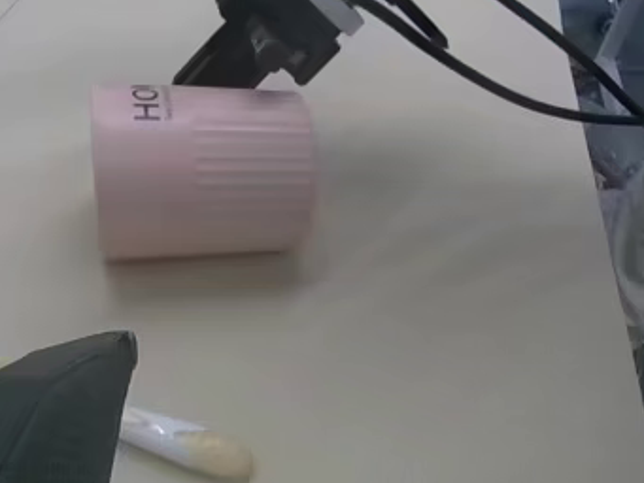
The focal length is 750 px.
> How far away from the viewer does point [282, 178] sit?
340 mm
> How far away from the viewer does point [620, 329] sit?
370 mm
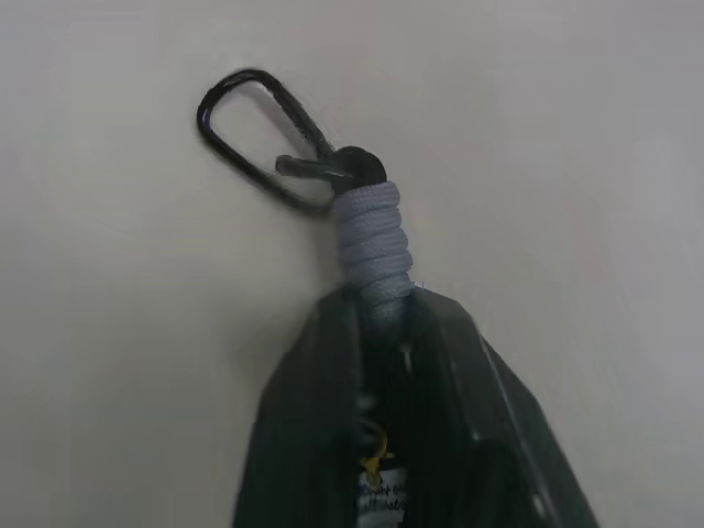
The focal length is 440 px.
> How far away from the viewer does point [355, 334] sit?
69 mm
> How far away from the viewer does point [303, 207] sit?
105 mm
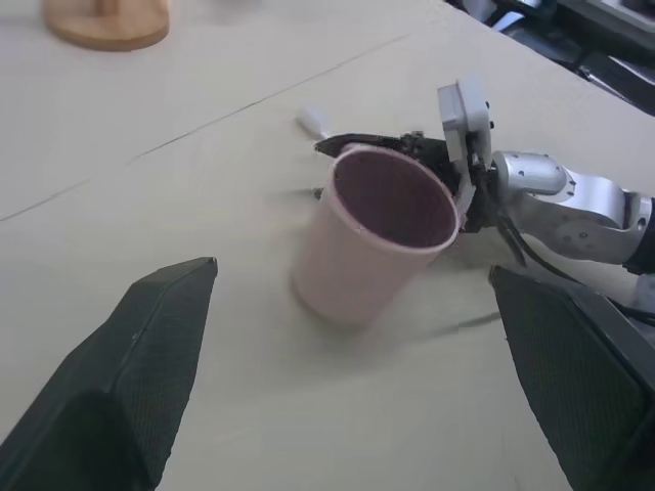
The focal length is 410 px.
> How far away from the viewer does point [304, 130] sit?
390 mm
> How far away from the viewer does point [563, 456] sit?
72 mm
